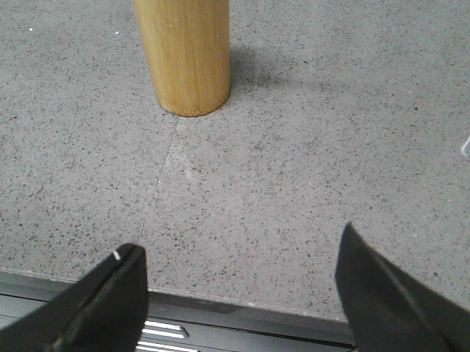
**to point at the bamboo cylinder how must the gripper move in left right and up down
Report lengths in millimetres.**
Left 42 millimeters, up 70 millimeters.

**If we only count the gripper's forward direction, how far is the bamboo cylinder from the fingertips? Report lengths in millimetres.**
210 millimeters.

